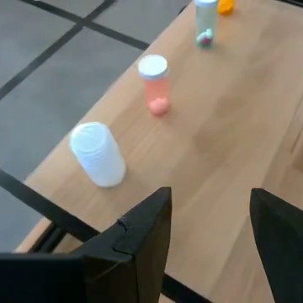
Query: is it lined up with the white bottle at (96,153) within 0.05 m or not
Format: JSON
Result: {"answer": false}
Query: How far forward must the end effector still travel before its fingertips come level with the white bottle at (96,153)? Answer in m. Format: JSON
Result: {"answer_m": 0.095}
